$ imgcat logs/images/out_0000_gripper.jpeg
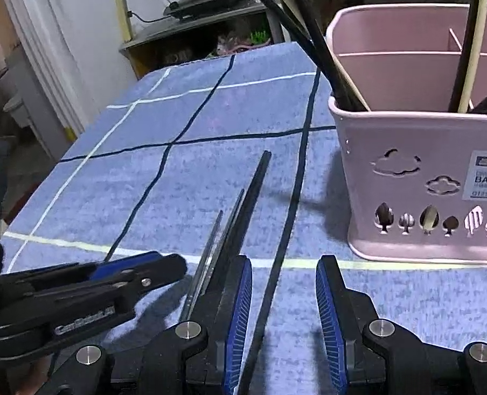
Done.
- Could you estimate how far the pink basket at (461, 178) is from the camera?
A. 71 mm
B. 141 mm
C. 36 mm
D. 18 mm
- B.
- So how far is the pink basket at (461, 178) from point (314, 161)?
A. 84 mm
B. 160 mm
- B.
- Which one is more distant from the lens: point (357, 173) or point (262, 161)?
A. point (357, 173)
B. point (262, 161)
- B.
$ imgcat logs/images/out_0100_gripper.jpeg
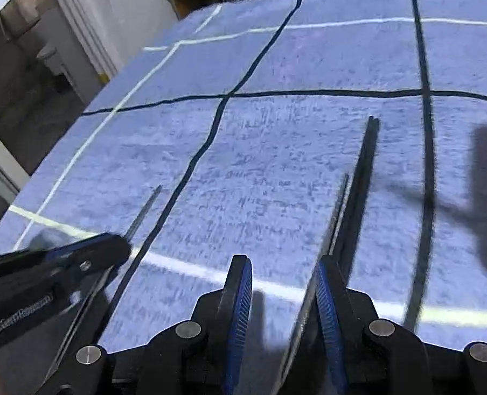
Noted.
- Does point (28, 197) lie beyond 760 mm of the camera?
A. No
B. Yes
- A.
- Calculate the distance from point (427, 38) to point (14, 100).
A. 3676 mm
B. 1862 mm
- A.
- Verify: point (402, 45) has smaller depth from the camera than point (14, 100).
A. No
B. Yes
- B.
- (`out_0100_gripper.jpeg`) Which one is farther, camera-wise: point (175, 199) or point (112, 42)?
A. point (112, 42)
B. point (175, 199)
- A.
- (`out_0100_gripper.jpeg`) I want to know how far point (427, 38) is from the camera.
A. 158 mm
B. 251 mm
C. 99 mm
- B.
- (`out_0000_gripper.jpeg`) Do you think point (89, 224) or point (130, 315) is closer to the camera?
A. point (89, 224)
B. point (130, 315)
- B.
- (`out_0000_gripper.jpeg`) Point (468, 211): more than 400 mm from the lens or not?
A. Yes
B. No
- B.
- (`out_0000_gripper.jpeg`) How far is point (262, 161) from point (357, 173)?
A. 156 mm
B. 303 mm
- A.
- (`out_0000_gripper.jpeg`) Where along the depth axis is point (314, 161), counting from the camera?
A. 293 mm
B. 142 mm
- A.
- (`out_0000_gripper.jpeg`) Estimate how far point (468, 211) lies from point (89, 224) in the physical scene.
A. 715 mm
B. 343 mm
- B.
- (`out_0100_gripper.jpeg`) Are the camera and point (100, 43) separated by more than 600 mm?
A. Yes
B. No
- A.
